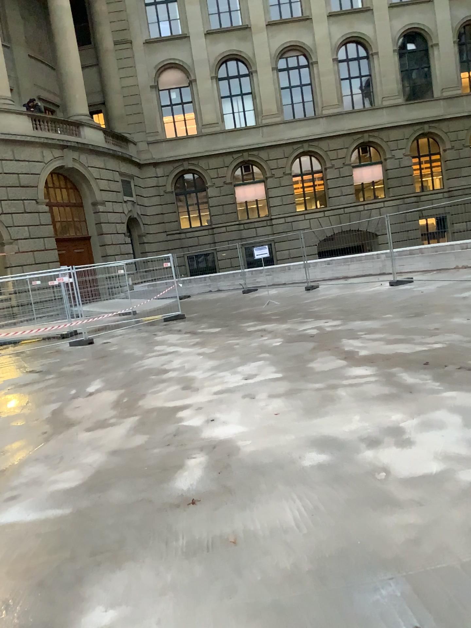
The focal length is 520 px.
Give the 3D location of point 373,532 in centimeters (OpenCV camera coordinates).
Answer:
(68, 111, 256)

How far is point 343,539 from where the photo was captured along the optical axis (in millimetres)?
2539

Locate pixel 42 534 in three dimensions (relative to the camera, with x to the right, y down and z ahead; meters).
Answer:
(-1.14, 1.34, 3.07)

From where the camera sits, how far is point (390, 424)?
3979 mm

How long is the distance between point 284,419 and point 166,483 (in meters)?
1.36

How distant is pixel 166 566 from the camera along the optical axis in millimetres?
2551

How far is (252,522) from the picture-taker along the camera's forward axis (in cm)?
284

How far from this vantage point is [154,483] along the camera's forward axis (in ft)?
11.8

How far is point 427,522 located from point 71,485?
2441 mm

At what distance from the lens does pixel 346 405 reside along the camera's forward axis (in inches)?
183

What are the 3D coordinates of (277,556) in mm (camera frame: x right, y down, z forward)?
(204, 1192, 2484)

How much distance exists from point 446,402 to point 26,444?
12.4 ft

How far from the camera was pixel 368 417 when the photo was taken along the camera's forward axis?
13.9ft

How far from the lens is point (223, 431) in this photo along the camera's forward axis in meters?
4.47

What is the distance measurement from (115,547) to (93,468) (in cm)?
130

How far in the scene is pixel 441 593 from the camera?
207cm
